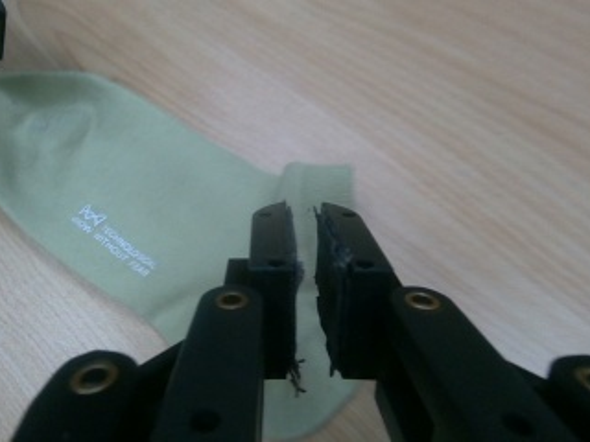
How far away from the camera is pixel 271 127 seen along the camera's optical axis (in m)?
0.180

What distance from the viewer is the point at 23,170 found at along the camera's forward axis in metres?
0.164

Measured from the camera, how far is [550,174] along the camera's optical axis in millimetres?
176

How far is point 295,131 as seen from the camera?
179 mm

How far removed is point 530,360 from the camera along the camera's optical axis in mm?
143

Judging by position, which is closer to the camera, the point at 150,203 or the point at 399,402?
the point at 399,402

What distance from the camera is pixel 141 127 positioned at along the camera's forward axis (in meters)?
0.176

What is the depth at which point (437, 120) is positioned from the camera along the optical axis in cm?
18.5

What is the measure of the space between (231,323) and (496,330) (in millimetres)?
118

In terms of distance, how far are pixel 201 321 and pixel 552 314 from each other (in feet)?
0.452

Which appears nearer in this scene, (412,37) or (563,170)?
(563,170)

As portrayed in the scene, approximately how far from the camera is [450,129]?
0.184m

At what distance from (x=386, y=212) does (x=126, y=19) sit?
0.170 metres

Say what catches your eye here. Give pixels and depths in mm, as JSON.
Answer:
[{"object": "pale green sock", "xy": [111, 185], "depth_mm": 163}]

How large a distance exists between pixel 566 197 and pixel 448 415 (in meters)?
0.154

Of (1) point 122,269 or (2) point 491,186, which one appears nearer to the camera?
(1) point 122,269

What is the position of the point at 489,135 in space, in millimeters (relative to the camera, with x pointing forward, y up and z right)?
(183, 38, 85)

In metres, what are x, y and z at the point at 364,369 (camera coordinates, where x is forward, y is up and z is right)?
(0.078, -0.029, 0.013)
